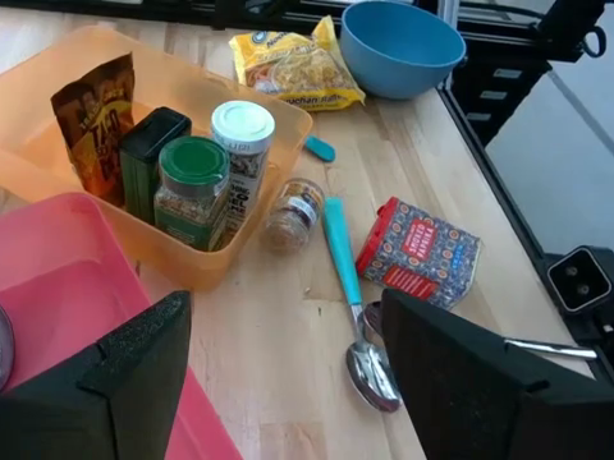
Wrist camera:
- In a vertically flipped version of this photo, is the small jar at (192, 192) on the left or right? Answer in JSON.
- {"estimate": "left"}
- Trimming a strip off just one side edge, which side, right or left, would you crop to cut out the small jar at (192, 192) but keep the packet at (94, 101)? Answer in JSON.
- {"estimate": "right"}
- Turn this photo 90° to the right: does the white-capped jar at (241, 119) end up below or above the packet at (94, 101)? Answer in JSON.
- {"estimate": "below"}
